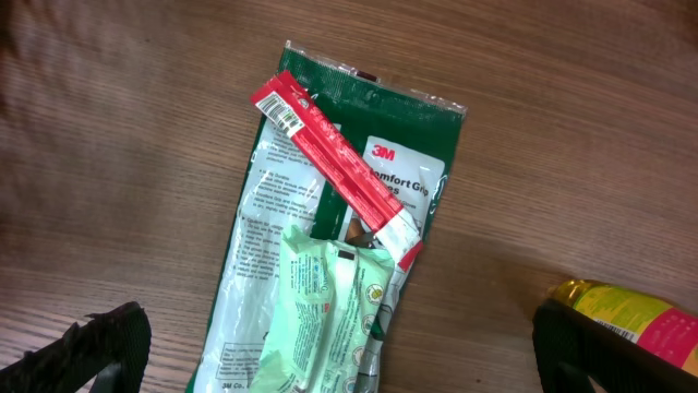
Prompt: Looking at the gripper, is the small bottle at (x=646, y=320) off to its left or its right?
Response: right

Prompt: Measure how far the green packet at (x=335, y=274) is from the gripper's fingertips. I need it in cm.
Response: 12.6

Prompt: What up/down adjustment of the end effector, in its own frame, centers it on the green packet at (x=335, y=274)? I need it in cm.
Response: down 6.8

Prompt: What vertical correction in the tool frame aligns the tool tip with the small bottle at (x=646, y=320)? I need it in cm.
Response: down 9.0

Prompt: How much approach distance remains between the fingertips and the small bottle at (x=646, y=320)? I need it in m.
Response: 0.089

